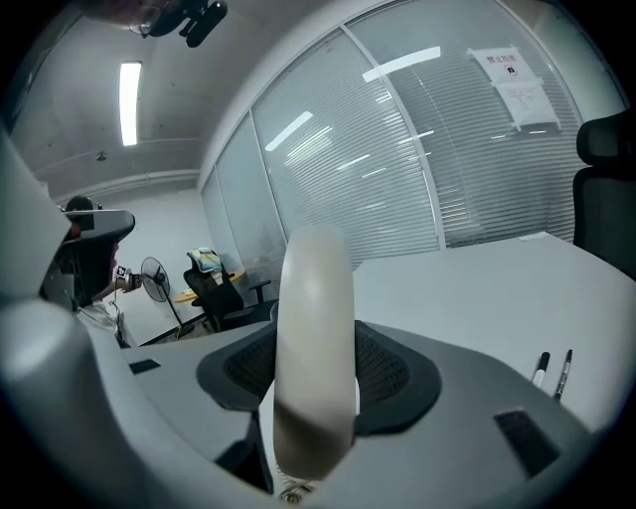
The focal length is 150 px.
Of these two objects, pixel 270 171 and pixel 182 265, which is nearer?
pixel 270 171

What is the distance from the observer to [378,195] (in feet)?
2.406

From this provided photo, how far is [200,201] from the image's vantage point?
2486 mm

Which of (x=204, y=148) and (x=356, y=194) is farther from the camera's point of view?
(x=204, y=148)

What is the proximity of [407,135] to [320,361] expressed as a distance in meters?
0.882

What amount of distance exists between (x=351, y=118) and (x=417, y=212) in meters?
0.622

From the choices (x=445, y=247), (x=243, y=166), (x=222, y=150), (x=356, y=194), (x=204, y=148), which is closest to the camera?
(x=445, y=247)

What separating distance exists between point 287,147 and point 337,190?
20.81 inches

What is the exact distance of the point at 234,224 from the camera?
179.8cm

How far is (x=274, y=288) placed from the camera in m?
1.640

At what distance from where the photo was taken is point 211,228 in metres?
2.464

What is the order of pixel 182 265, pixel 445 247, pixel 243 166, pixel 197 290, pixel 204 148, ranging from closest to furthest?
pixel 445 247 → pixel 197 290 → pixel 243 166 → pixel 204 148 → pixel 182 265

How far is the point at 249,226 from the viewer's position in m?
1.568

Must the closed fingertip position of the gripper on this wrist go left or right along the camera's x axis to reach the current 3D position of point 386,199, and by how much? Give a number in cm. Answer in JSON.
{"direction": "right", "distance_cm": 36.3}

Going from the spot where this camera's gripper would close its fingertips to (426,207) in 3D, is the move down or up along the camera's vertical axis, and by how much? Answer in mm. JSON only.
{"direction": "up", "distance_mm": 255}

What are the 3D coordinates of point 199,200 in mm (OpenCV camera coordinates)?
(-2345, -984, 2472)

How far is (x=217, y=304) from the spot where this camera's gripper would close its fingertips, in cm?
132.9

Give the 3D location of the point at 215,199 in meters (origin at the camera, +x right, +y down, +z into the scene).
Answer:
(-1.576, -0.780, 2.009)

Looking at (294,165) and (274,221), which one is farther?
(274,221)

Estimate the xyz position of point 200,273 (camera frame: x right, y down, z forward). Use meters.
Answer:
(-0.956, 0.199, 1.045)

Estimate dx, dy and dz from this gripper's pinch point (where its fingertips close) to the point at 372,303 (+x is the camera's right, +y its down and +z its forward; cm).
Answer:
(18.0, 11.7, 33.4)

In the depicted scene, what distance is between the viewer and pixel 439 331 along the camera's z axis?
0.242 metres

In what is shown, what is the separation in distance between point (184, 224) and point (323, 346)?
338.1cm

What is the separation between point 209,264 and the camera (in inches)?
43.85

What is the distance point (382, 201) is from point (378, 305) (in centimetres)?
54.6

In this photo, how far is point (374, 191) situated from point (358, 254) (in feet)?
1.260

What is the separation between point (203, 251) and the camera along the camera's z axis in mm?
1132
